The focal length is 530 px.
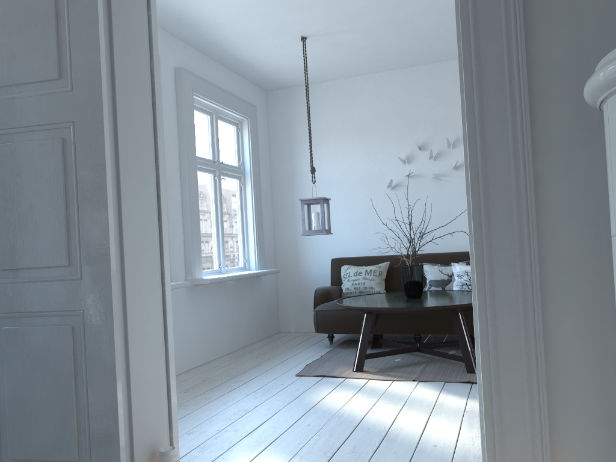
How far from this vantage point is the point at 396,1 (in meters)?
4.10

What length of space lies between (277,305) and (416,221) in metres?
1.86

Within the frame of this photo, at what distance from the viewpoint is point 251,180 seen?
18.5 ft

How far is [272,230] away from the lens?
6157 millimetres

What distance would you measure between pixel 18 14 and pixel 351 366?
3.19 m

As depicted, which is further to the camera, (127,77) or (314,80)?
(314,80)

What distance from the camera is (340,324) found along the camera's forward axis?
16.1 feet

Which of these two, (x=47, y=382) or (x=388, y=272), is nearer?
(x=47, y=382)

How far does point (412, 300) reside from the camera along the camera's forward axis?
165 inches

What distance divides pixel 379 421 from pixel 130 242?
165 centimetres

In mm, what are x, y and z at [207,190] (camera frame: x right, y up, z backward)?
(-948, 474, -5018)

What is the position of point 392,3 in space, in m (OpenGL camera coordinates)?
(0.65, 1.84, -4.13)

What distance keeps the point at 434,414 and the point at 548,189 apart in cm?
178

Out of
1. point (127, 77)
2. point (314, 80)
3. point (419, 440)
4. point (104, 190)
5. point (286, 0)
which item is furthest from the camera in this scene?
point (314, 80)

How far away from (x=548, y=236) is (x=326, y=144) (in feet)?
15.0

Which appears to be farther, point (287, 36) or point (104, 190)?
point (287, 36)

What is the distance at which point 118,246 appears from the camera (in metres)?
2.06

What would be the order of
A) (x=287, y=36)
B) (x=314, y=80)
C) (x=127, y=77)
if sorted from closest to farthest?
(x=127, y=77) → (x=287, y=36) → (x=314, y=80)

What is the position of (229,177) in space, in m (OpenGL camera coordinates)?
(-0.79, 0.64, -5.40)

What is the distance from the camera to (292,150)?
6124 mm

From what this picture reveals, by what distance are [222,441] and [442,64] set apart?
14.5 feet

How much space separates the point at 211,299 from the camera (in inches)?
190

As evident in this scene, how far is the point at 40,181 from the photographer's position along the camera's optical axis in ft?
6.73
